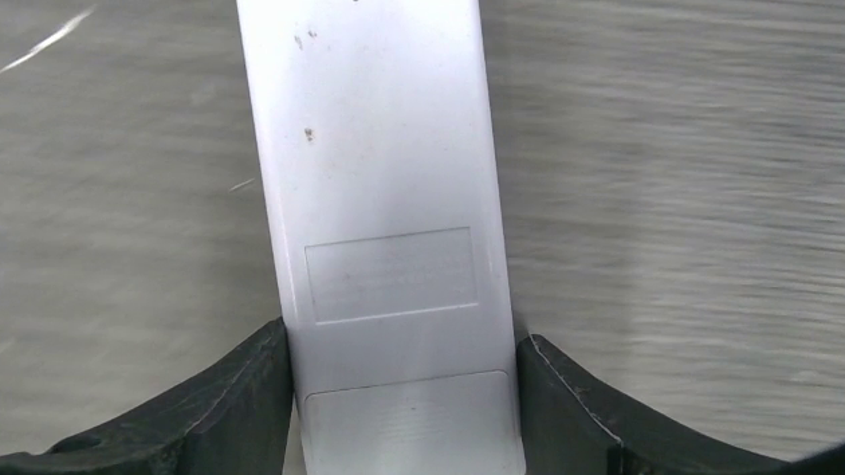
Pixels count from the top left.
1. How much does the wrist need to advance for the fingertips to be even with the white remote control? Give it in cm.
Roughly 1.1 cm ahead of the tips.
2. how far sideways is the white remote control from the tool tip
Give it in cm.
Close to 0.3 cm left.
